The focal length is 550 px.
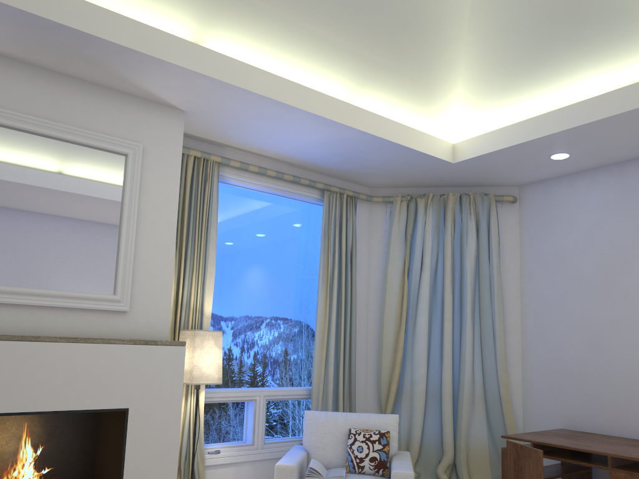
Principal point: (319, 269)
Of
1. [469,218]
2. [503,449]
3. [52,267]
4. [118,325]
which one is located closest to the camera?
[52,267]

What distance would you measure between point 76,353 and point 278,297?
170cm

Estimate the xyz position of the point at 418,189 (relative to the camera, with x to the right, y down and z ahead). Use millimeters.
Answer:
(840, -679, 4693)

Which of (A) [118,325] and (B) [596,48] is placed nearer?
(A) [118,325]

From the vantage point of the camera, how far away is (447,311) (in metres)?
4.38

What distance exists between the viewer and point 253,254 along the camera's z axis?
4.06 meters

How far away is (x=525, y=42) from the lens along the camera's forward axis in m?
3.33

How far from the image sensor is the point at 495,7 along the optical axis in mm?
3230

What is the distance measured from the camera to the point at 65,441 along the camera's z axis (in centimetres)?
308

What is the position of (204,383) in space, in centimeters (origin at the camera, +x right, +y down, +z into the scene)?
(-67, 67, 325)

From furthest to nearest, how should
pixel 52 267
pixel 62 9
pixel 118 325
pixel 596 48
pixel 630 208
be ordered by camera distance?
pixel 630 208 > pixel 596 48 > pixel 118 325 > pixel 52 267 > pixel 62 9

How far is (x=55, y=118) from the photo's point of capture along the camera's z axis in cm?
286

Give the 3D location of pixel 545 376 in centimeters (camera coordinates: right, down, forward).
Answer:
(171, 81, 420)

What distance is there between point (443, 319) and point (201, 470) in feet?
6.97

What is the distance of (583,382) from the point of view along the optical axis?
3961 mm

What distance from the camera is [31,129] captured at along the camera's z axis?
2.75 meters

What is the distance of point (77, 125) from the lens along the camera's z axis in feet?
9.59

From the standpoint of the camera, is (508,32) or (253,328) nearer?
(508,32)

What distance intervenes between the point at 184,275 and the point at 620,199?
307cm

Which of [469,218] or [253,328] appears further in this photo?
[469,218]

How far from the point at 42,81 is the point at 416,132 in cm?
232

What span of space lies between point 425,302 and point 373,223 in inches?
32.0

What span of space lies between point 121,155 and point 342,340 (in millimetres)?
2122
